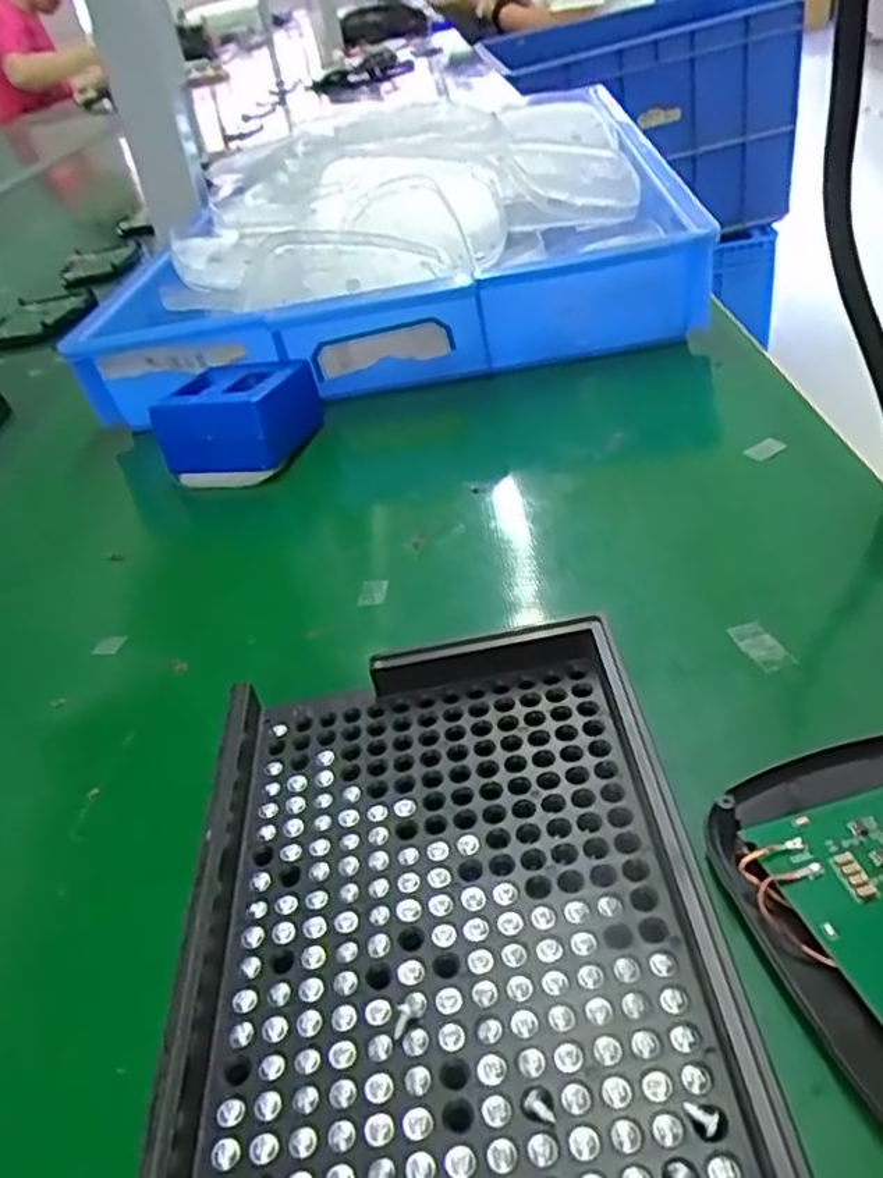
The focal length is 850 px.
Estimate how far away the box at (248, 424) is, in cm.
34.8
